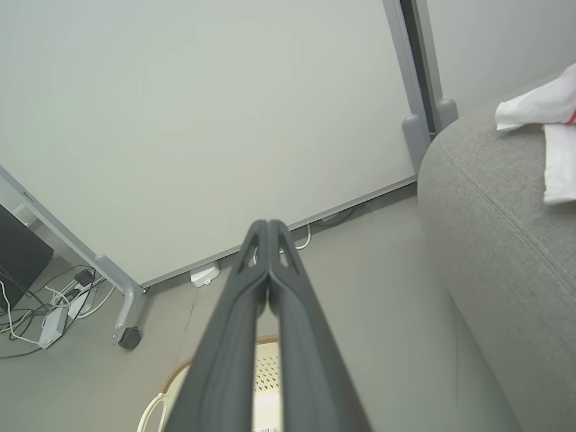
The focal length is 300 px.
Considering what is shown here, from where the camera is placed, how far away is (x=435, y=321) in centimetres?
56.4

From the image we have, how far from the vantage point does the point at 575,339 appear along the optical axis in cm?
19.5

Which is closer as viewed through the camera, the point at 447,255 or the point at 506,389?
the point at 506,389

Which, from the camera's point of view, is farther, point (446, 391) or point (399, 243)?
point (399, 243)

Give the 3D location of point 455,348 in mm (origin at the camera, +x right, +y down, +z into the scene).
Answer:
(288, 229, 515)

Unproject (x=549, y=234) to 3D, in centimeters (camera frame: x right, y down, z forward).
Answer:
(20.2, 1.5, 23.0)

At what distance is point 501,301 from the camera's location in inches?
10.53

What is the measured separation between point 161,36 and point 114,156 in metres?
0.304

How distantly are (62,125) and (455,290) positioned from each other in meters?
0.841

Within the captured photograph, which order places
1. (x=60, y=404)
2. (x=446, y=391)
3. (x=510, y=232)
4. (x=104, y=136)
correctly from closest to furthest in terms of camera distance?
(x=510, y=232) → (x=446, y=391) → (x=104, y=136) → (x=60, y=404)

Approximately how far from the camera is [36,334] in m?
1.171

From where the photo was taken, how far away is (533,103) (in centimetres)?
27.9

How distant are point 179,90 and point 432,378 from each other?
2.385ft

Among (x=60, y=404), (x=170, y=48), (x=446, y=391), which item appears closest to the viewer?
(x=446, y=391)

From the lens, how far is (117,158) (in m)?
0.689

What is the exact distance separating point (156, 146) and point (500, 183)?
66.3 centimetres

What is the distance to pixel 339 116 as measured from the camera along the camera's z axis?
26.36 inches

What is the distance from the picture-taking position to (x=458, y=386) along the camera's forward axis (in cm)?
47.2

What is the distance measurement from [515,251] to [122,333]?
95.2 centimetres

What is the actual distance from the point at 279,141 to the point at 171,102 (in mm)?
255

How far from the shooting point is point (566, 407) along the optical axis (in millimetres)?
201

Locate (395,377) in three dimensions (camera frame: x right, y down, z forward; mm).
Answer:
(187, 283, 519)

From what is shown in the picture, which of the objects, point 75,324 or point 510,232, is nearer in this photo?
point 510,232
